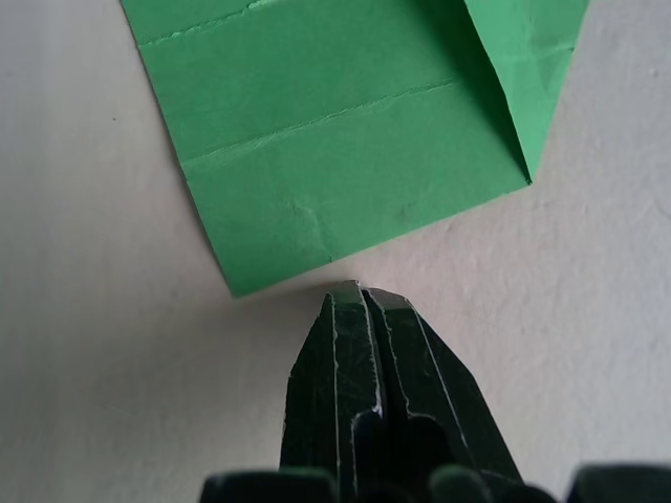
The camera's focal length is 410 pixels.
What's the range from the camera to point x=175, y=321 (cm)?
10.7 cm
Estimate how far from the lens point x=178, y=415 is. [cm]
10.4 cm
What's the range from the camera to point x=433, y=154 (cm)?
11.0 cm
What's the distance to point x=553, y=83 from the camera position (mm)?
114 mm
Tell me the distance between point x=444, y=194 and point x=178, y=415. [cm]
9.0 cm
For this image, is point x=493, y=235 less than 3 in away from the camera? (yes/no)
no
